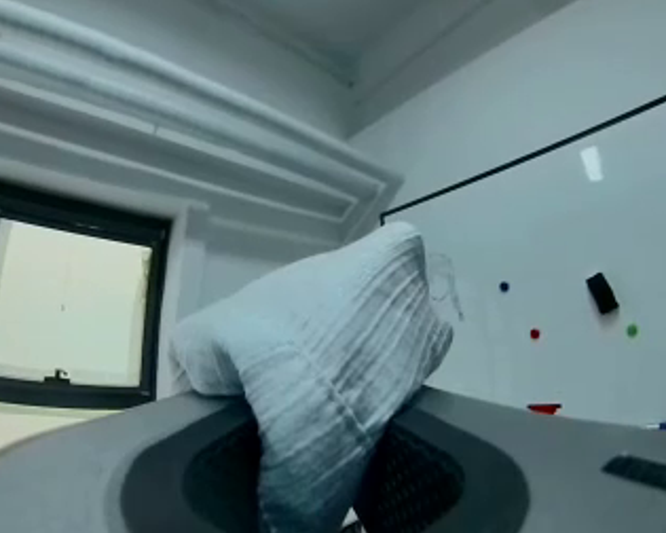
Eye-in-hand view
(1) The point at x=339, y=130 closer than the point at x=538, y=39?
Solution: No.
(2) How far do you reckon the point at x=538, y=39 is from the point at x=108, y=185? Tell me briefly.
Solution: Roughly 206.7 cm.
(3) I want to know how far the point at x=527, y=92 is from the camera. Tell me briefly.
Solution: Depth: 120.7 cm.
